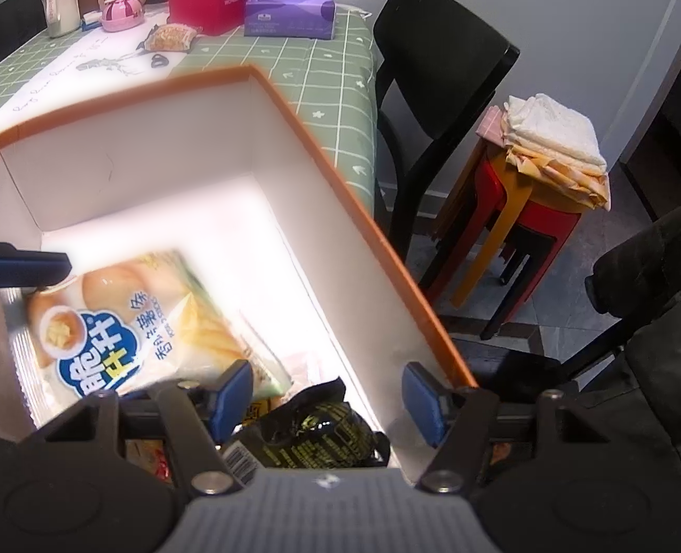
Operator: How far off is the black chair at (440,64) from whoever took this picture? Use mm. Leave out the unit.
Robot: 479
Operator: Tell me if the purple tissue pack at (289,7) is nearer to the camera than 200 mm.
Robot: no
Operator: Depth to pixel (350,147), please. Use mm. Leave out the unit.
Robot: 397
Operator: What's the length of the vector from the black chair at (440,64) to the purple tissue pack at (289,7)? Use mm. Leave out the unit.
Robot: 267
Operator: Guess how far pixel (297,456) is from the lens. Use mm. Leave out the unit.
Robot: 181
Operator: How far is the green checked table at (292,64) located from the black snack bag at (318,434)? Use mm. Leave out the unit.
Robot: 506
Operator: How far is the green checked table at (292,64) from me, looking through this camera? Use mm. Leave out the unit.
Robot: 508
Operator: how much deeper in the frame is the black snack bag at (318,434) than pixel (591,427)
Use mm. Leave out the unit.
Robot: 119
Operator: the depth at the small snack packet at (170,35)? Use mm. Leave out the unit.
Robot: 494
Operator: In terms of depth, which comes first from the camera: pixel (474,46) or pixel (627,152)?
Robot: pixel (474,46)
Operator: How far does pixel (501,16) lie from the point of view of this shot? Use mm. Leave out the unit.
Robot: 739
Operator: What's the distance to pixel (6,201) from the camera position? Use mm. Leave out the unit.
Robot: 207
